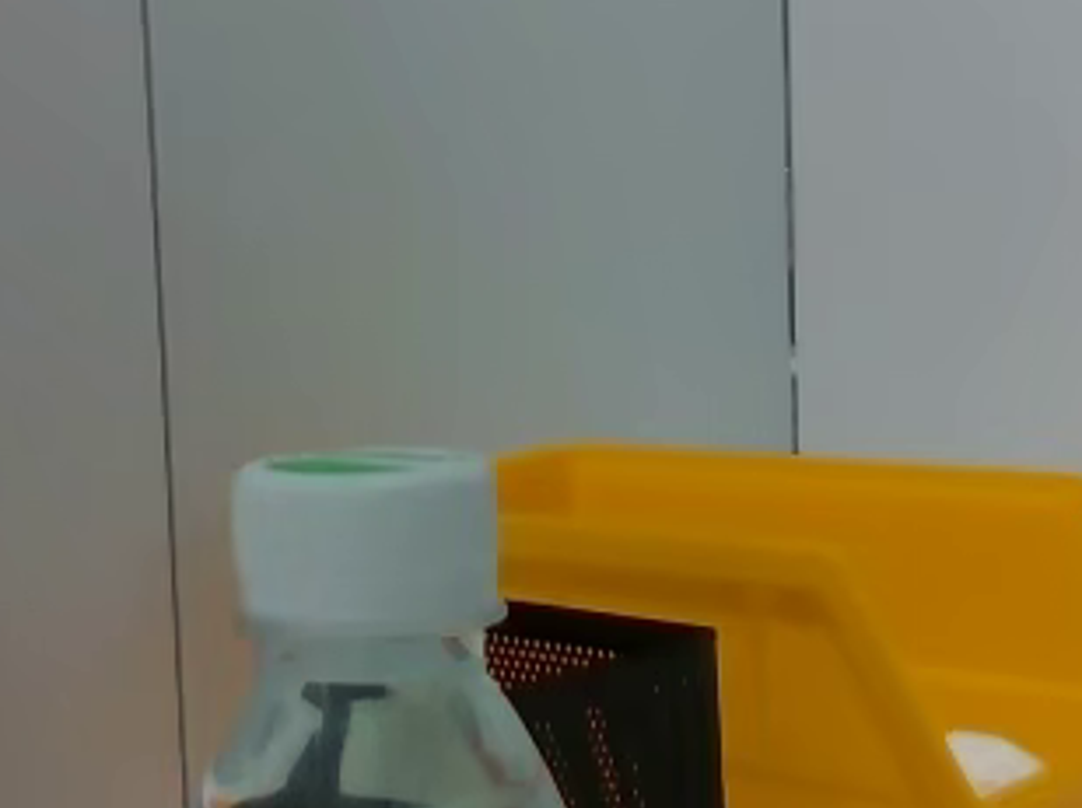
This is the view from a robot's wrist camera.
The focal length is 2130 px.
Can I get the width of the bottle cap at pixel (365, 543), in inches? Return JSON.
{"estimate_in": 1.2}
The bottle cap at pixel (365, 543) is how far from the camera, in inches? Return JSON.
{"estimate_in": 9.4}
